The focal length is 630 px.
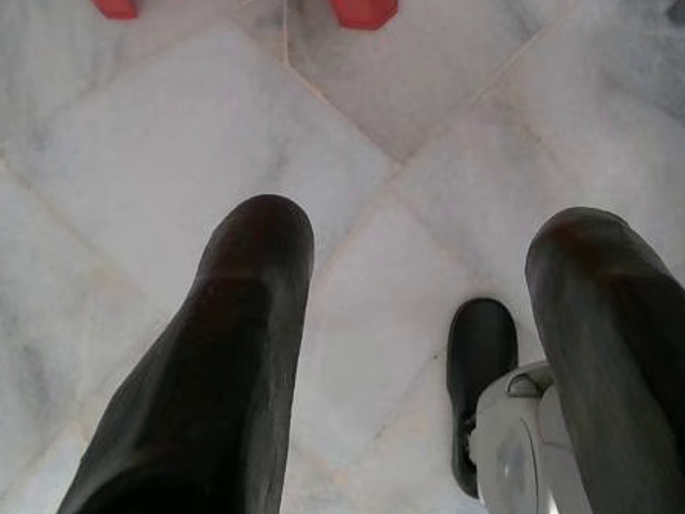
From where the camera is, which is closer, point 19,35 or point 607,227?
point 607,227

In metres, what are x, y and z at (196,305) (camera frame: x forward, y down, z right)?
(0.073, 0.005, -0.017)

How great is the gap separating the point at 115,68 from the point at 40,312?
28.6 centimetres

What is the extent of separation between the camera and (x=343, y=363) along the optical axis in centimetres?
66.0

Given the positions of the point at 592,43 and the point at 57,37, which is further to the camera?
the point at 57,37

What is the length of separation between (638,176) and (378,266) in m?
0.291

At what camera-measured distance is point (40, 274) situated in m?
0.707

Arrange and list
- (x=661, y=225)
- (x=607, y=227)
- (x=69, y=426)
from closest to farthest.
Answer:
(x=607, y=227) → (x=661, y=225) → (x=69, y=426)

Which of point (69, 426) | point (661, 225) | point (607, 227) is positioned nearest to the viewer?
point (607, 227)

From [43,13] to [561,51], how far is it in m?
0.590

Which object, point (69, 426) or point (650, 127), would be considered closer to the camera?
point (650, 127)

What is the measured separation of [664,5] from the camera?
626mm

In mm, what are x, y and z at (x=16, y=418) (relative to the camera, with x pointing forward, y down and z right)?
(710, 177, -360)

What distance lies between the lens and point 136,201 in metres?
0.693

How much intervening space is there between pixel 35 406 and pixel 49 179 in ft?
0.824

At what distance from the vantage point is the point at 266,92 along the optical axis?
67.4 cm

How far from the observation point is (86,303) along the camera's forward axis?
2.295 feet

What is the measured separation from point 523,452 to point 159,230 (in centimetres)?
50.3

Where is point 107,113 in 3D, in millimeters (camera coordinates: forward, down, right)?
(698, -162, -265)

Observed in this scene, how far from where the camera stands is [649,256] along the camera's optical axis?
81mm

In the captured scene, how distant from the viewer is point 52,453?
0.705 m

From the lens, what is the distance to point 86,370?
69.9cm

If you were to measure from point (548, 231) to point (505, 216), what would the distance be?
56.3cm
